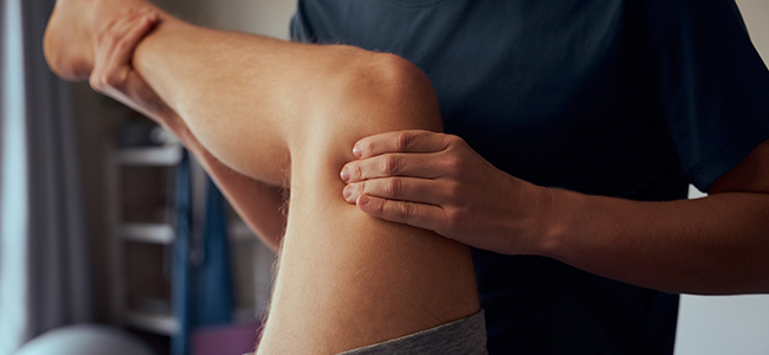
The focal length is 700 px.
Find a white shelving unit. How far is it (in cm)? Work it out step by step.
Location: (162, 241)
Opposite edges: (108, 149), (238, 322)
Apparent size = sqrt((238 - 108)^2 + (322 - 149)^2) = 216 px
True size: about 63.0 cm
Distance = focal length * true size / apparent size = 700 * 63.0 / 216 = 204.2 cm
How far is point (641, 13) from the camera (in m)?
0.58
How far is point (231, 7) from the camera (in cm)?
207.8
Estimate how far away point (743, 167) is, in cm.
55.9
